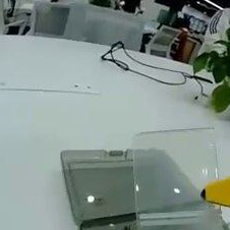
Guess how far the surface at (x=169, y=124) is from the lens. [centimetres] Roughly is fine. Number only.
49

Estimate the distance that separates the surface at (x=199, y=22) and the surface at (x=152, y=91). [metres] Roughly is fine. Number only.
5.10

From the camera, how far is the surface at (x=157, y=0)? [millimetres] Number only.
3481

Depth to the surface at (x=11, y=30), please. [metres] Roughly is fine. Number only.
1.88

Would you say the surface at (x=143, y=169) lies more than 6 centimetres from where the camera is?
Yes.

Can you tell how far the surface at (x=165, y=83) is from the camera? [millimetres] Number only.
765

